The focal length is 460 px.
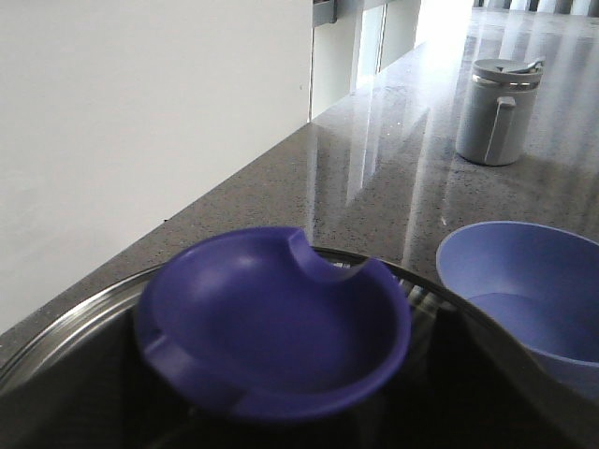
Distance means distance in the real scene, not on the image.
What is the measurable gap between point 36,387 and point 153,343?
0.080 feet

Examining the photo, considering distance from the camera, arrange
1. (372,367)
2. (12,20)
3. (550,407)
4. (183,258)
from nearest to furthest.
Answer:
(550,407)
(372,367)
(183,258)
(12,20)

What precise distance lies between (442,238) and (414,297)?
303 mm

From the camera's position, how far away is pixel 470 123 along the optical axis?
0.61 m

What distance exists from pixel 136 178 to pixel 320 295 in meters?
0.35

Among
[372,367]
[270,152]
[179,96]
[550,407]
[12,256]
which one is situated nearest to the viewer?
[550,407]

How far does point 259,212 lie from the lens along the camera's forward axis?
499mm

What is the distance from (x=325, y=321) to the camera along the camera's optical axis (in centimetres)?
11.0

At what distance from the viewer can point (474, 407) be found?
92 mm

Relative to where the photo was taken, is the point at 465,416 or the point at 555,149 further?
the point at 555,149

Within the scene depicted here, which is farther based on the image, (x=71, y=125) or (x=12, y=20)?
(x=71, y=125)

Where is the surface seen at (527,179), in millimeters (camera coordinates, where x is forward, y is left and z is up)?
(590, -288, 34)

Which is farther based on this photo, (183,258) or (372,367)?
(183,258)

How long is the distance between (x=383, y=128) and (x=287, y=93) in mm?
169

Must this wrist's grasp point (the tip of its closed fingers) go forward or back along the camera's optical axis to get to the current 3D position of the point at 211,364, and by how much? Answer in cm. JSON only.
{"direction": "back", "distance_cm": 1.9}

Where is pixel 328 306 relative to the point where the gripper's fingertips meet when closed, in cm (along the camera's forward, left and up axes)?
(-0.4, -0.7, 0.9)

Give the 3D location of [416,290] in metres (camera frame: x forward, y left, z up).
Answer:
(0.186, -0.047, -0.034)

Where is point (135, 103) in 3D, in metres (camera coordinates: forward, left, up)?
(0.403, 0.143, 0.089)

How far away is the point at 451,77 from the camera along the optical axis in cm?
100.2

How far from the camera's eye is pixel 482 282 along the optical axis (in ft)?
1.24

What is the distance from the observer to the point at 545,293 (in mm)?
376

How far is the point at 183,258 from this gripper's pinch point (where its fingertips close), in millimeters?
35

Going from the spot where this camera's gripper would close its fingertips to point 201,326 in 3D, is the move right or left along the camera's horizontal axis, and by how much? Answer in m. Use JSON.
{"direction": "left", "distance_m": 0.022}

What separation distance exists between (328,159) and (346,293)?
1.697 feet

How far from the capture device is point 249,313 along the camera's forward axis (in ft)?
0.37

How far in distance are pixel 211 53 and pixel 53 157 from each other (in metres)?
0.20

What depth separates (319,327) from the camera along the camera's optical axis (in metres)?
0.11
